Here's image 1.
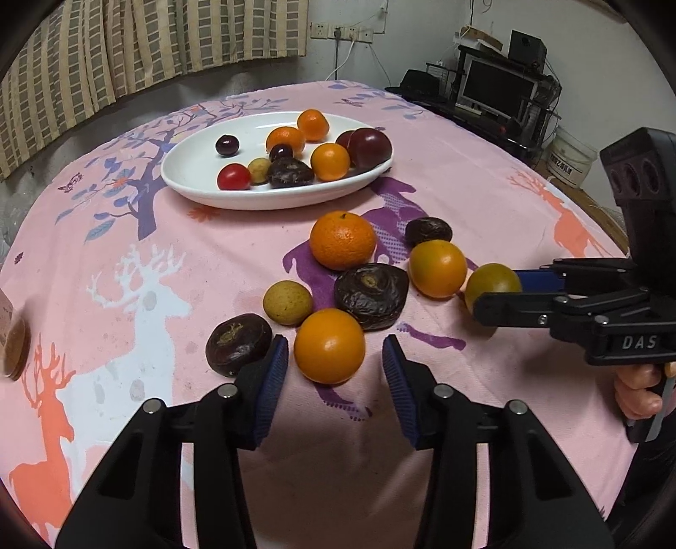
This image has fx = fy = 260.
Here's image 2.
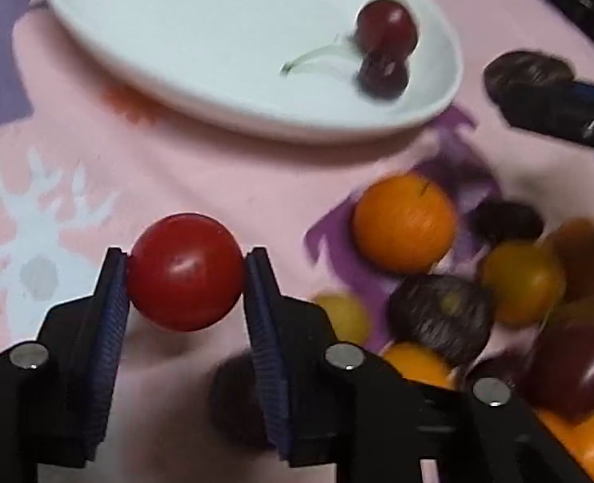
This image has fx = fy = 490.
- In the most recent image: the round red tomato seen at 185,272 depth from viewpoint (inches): 4.3
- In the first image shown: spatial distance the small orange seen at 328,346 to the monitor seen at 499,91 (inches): 62.5
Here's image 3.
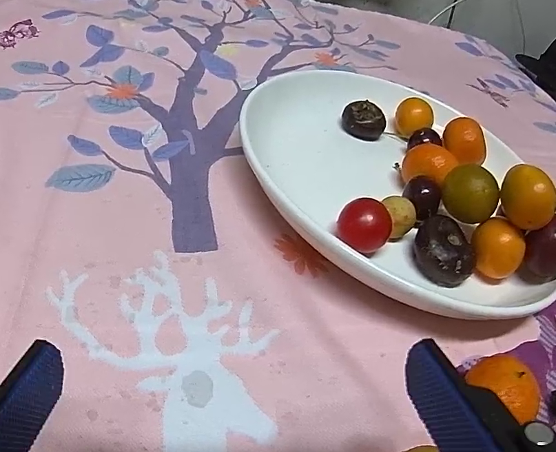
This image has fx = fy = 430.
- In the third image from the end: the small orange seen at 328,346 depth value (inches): 4.5
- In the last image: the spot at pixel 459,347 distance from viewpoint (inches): 8.4
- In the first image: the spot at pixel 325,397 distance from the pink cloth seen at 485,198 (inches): 10.7
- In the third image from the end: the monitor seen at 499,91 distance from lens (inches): 35.9
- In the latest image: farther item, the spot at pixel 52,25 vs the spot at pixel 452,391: spot at pixel 52,25
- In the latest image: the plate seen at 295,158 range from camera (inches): 11.5
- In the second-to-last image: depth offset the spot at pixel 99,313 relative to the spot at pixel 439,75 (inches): -7.1
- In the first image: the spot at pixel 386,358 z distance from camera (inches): 4.5
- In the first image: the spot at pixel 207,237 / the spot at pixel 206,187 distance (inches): 3.0
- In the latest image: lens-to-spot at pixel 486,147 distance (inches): 12.7
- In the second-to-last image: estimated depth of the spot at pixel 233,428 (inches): 5.5
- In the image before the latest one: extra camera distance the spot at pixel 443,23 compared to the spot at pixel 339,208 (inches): 3.1
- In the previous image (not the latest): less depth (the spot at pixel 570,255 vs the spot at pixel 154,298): spot at pixel 154,298
